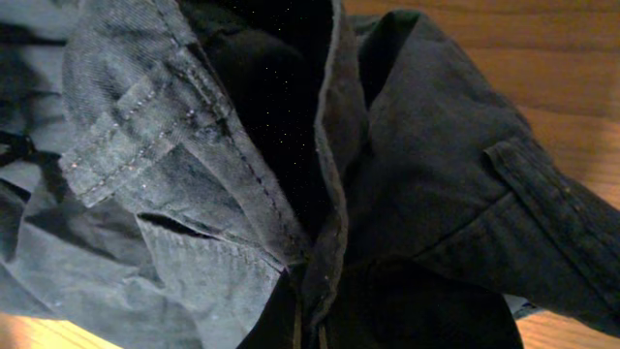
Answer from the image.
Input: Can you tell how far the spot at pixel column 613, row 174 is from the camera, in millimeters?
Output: 158 millimeters
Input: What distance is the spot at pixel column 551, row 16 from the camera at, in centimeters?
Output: 15.3 centimeters
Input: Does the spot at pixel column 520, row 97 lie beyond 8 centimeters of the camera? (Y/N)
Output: Y
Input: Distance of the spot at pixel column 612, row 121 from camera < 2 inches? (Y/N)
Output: N
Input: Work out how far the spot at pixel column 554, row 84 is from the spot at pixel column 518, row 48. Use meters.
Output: 0.026 meters
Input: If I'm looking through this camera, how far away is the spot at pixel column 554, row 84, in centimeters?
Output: 15.8 centimeters
